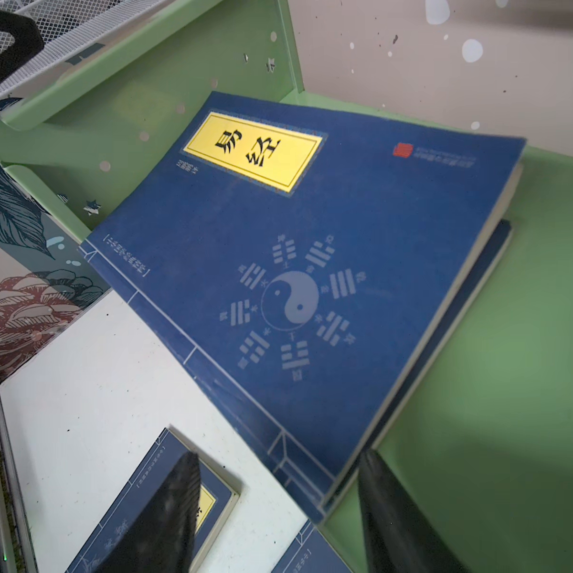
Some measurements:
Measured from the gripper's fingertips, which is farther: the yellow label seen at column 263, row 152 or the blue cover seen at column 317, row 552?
The blue cover.
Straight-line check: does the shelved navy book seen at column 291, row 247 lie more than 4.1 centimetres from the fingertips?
Yes.
